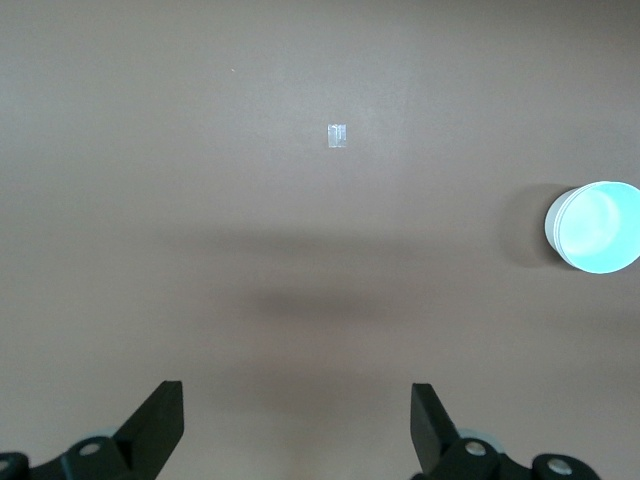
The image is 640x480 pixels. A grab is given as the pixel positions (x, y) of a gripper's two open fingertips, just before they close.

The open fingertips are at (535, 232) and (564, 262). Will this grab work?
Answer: No

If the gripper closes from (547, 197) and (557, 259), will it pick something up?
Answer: No

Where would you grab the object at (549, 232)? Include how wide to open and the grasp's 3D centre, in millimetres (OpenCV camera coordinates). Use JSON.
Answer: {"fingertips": [[538, 209], [569, 219]], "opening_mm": 46, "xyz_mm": [312, -40, 520]}

